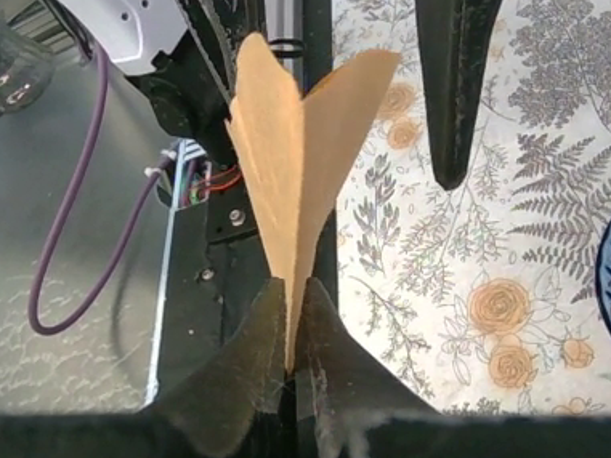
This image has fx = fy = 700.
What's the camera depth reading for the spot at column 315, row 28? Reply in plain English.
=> Looks like 695 millimeters.
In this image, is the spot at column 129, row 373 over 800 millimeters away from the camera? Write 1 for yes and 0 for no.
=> 0
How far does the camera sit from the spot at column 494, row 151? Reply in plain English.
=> Roughly 517 millimeters.
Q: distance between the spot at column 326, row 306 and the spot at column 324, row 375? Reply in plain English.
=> Roughly 31 millimeters.
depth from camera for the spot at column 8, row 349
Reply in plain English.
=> Close to 660 millimeters.
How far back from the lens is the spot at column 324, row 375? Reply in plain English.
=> The spot at column 324, row 375 sits about 90 millimeters away.
